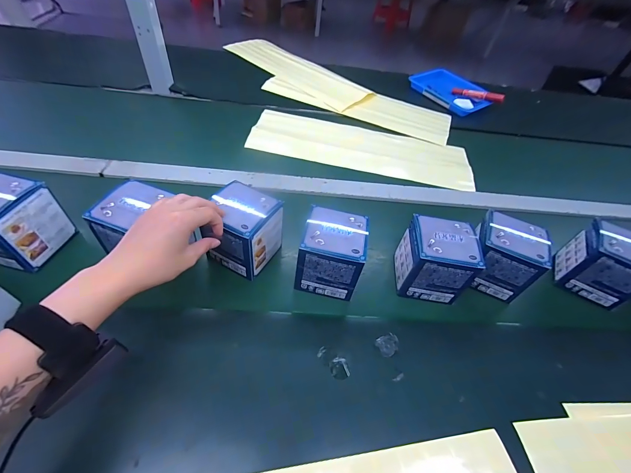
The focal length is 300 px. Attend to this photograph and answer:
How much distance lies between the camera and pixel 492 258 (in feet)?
1.329

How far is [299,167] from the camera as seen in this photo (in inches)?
25.82

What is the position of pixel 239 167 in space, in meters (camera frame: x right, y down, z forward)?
(-0.172, -0.156, 0.669)

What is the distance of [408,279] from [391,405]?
156 mm

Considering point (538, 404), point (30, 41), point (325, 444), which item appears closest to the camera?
point (325, 444)

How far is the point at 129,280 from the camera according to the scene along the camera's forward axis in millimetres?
260

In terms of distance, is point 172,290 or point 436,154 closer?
point 172,290

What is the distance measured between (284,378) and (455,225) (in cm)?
29.7

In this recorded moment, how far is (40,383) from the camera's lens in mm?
207

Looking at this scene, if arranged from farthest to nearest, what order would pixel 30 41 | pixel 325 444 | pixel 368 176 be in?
pixel 30 41, pixel 368 176, pixel 325 444

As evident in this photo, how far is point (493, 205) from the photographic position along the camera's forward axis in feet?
1.939

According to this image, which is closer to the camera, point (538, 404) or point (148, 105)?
point (538, 404)

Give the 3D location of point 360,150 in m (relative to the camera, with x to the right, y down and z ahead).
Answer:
(0.102, -0.197, 0.679)

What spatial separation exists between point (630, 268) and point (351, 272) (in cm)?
38.2

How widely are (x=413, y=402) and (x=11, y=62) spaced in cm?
221.5

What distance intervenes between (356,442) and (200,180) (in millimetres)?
468

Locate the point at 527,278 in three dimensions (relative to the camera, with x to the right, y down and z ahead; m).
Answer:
(0.286, 0.057, 0.401)

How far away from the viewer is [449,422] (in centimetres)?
32.6

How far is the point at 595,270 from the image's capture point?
431 mm

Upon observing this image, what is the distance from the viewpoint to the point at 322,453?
1.009ft

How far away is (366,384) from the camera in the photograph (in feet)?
1.125

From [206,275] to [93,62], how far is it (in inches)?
73.37
